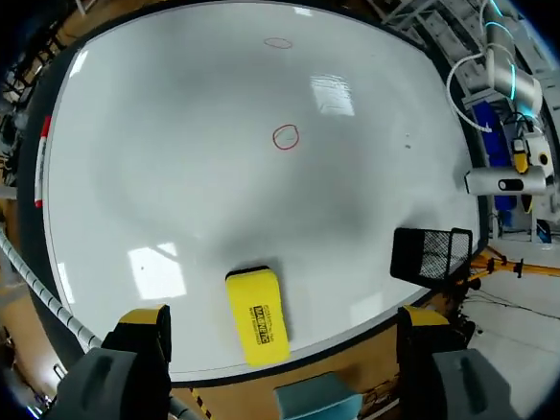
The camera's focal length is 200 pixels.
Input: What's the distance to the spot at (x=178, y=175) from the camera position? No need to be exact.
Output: About 187 millimetres.
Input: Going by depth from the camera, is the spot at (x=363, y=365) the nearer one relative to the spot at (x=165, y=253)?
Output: No.
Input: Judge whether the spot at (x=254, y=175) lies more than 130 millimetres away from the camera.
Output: Yes.
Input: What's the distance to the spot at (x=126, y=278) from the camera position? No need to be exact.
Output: About 163 millimetres.
